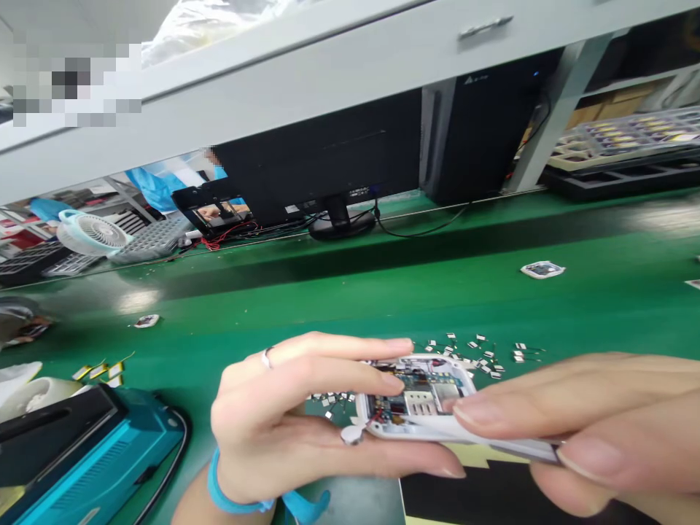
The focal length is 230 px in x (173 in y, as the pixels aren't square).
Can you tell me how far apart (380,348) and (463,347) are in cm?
29.8

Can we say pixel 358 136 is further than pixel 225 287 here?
No

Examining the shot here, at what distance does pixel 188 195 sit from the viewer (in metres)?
0.586

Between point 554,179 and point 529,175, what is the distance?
0.070 meters

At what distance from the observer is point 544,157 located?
610 mm

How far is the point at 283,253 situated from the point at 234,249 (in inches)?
7.42

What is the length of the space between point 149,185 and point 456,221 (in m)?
1.406

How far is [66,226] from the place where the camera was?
0.602m

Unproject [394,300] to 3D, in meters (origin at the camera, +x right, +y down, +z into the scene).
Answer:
(0.075, 0.091, 0.425)

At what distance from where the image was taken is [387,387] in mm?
86

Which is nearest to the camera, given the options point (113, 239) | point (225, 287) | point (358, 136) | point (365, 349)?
point (365, 349)

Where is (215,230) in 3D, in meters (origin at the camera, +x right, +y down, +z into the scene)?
(-0.447, -0.142, 0.687)

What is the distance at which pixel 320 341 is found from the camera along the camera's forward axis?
0.321ft

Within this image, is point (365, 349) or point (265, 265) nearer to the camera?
point (365, 349)

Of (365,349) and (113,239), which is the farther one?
(113,239)

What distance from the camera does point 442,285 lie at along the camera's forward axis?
0.448 metres

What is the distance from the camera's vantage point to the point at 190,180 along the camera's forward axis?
1.091 m

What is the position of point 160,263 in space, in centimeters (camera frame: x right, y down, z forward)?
(-65.0, 0.5, 67.1)

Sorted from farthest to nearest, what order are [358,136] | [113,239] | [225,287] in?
[113,239] > [225,287] > [358,136]

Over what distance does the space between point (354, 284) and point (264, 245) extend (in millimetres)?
355

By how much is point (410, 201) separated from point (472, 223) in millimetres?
190

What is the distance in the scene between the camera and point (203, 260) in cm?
64.3

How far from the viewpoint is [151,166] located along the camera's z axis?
994mm
